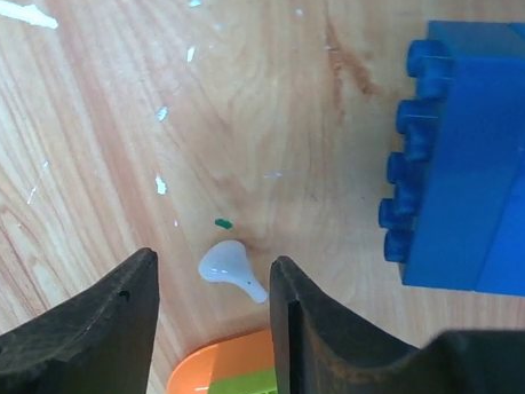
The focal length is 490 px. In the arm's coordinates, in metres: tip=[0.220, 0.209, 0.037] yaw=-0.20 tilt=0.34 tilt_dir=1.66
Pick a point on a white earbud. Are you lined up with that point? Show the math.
White earbud: at (225, 268)
Spot straight below the gripper: (222, 217)
Gap right in the picture ≈ 0.002 m
Gap up in the picture ≈ -0.015 m
Picture right, in the arm's axes = (cos(yaw), sin(yaw)) = (cos(-0.20), sin(-0.20)) = (0.980, -0.199)
Picture up, in the arm's axes = (-sin(yaw), cos(yaw)) = (0.199, 0.980)
Move = gap right * picture right + gap up * picture up = 0.002 * (0.980, -0.199) + (-0.015) * (0.199, 0.980) = (-0.001, -0.015) m
New position = tip + move = (0.220, 0.209) + (-0.001, -0.015) = (0.219, 0.194) m
Length of the move = sqrt((-0.001)^2 + (-0.015)^2) = 0.015 m
Lined up (within 0.02 m)? 0.015 < 0.02, so yes
